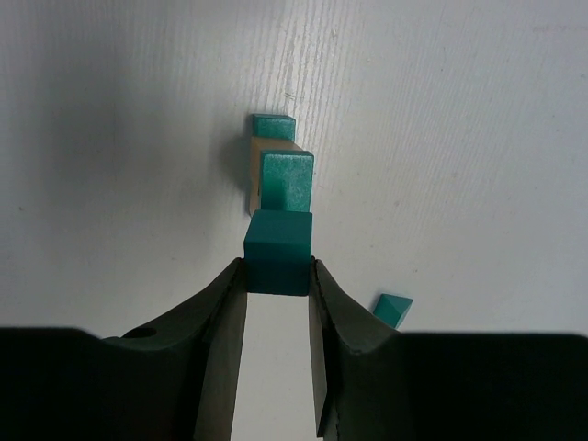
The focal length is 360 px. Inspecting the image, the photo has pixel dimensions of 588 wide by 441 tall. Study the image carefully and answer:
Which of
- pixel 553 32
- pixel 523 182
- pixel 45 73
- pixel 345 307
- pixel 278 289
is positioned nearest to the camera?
pixel 345 307

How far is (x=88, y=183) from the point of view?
0.775 feet

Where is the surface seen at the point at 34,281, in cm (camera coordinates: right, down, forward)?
(-18.4, 3.9, 25.2)

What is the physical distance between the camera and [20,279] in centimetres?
25.0

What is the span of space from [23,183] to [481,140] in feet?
1.09

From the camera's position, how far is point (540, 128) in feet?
0.96

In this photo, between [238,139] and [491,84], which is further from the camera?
[491,84]

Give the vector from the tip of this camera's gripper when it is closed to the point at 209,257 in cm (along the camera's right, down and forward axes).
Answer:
(-5.8, 0.8, 12.5)

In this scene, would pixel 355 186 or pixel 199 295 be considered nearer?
pixel 199 295

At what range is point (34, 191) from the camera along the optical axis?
231mm

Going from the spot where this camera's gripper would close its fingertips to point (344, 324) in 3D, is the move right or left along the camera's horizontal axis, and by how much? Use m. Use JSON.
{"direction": "right", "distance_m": 0.018}

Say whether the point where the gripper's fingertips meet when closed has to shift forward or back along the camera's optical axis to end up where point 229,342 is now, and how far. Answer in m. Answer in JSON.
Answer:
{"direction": "back", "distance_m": 0.049}

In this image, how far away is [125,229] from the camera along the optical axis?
0.830 ft

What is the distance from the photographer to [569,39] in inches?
10.63

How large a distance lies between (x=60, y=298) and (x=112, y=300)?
3.6cm

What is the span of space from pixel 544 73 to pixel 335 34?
0.17 metres

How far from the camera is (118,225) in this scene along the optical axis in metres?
0.25

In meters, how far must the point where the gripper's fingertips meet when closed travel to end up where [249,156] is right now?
0.12

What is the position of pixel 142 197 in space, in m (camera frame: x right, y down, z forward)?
(-0.104, -0.019, 0.247)

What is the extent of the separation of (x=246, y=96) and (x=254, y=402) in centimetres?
27.4

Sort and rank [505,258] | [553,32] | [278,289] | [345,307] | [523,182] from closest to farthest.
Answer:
[345,307]
[278,289]
[553,32]
[523,182]
[505,258]

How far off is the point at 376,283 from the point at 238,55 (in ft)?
0.70

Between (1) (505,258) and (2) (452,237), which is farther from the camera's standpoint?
(1) (505,258)

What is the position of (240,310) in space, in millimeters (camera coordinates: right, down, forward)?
(-18, 27, 118)

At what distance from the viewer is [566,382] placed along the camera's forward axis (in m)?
0.03

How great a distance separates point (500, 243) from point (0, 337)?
0.37 metres

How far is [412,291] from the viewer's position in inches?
13.01
